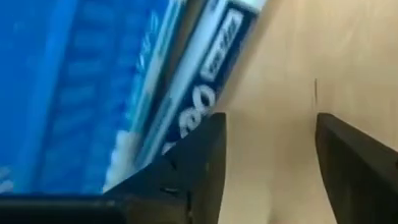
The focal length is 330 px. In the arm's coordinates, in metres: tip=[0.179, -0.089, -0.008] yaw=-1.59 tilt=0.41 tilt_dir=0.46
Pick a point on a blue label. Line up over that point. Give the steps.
Blue label: at (216, 64)
Spot straight below the gripper: (275, 127)
Gap right in the image ≈ -0.016 m
Gap up in the image ≈ 0.022 m
Image right, in the arm's axes = (cos(yaw), sin(yaw)) = (cos(-1.59), sin(-1.59)) = (-0.019, -1.000)
Image up, in the arm's axes = (-sin(yaw), cos(yaw)) = (1.000, -0.019)
Move = gap right × image right + gap up × image up = -0.016 × (-0.019, -1.000) + 0.022 × (1.000, -0.019) = (0.022, 0.016) m
New position = tip + move = (0.179, -0.089) + (0.022, 0.016) = (0.201, -0.073) m
Length of the move = √(0.022² + 0.016²) = 0.027 m
Already lined up (within 0.02 m)? 0.027 ≥ 0.02, so no
